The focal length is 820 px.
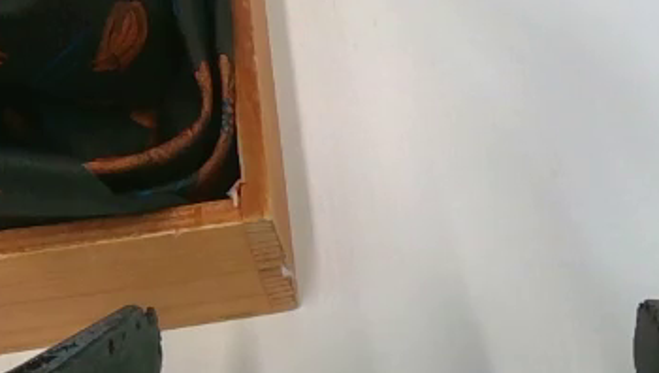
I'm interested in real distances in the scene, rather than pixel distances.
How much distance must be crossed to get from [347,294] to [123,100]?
0.247 ft

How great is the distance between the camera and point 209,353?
8.37 inches

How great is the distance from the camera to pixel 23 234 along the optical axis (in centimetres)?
17.8

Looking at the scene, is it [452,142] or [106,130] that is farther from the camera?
[452,142]

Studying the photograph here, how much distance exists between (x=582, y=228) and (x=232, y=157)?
0.328 feet

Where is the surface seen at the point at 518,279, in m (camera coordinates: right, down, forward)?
(0.051, 0.025, 0.216)

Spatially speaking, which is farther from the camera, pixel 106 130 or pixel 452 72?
pixel 452 72

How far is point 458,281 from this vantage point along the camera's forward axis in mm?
217

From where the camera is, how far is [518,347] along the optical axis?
8.08 inches

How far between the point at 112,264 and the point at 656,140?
0.157m

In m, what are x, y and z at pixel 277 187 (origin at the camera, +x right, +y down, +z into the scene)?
(-0.013, 0.000, 0.210)

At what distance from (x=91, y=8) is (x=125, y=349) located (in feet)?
0.254

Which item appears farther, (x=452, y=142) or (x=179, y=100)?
(x=452, y=142)

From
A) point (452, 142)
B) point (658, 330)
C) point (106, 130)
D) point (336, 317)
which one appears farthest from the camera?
point (452, 142)

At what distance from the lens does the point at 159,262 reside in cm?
18.8

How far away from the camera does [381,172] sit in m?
0.238

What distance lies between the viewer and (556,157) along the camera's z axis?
236 mm

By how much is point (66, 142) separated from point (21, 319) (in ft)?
0.171

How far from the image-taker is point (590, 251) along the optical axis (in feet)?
0.716

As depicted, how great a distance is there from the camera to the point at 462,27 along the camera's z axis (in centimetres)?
26.6

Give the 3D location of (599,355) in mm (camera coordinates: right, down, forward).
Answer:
(70, 43, 202)

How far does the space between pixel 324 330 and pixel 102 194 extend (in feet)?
0.233

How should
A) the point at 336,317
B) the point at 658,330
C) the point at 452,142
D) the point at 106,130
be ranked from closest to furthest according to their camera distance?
1. the point at 658,330
2. the point at 106,130
3. the point at 336,317
4. the point at 452,142
